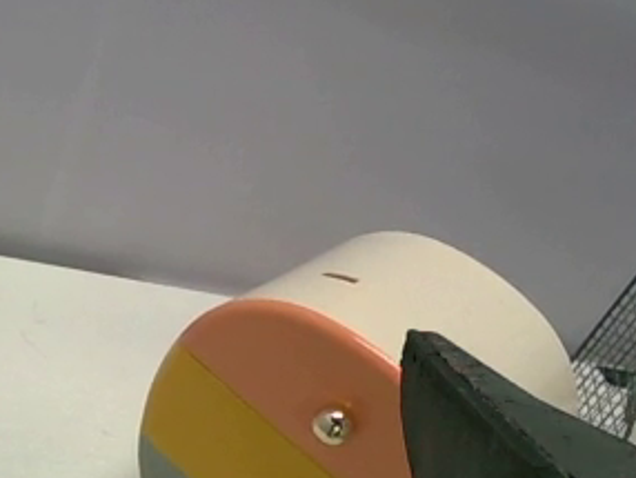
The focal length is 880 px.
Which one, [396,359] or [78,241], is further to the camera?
[78,241]

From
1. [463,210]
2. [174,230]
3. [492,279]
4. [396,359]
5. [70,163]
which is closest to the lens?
[396,359]

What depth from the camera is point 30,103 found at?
2.396 ft

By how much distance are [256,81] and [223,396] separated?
1.139 feet

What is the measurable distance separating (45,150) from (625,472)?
2.402 feet

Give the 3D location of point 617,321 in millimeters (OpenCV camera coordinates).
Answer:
(339, 95, 1048)

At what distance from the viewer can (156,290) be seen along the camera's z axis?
33.36 inches

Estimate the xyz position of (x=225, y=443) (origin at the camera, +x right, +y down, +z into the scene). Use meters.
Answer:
(-0.056, 0.123, 0.522)

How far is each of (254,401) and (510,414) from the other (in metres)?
0.409

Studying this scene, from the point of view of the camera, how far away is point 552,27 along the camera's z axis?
0.814 m

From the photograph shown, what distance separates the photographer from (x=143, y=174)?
2.622 feet

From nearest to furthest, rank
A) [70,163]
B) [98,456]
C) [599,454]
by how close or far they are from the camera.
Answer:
1. [599,454]
2. [98,456]
3. [70,163]

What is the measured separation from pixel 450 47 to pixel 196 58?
0.228 metres

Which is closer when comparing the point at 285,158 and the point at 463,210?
the point at 285,158

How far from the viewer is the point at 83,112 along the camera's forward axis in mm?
749

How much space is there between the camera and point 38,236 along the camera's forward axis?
2.662ft

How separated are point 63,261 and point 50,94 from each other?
18.0 cm

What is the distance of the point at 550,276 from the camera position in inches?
39.43

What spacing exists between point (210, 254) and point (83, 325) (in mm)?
162

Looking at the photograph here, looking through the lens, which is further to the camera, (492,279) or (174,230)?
(174,230)

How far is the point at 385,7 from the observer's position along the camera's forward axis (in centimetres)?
76.3

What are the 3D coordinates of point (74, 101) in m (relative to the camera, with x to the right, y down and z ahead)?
(-0.211, -0.120, 0.740)

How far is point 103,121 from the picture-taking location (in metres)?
0.758
